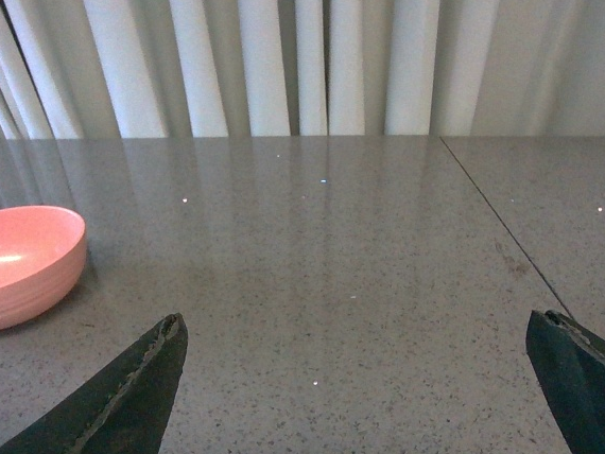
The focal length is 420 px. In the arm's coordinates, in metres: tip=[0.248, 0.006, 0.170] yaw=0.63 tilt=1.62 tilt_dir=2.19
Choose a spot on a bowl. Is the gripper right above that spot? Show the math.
Bowl: pixel (18, 260)
Spot straight below the gripper: below the image
Offset right in the image ≈ -0.277 m
Offset up in the image ≈ 0.244 m
Image right, in the arm's axes = (cos(yaw), sin(yaw)) = (cos(0.63), sin(0.63)) = (0.808, 0.589)
Image up, in the arm's axes = (-sin(yaw), cos(yaw)) = (-0.589, 0.808)
Move = offset right · image right + offset up · image up = -0.277 · (0.808, 0.589) + 0.244 · (-0.589, 0.808) = (-0.368, 0.034) m
New position = tip + move = (0.248, 0.006) + (-0.368, 0.034) = (-0.120, 0.040) m
Distance to move = √((-0.368)² + 0.034²) = 0.370 m
Lined up (within 0.02 m)? 0.370 ≥ 0.02, so no
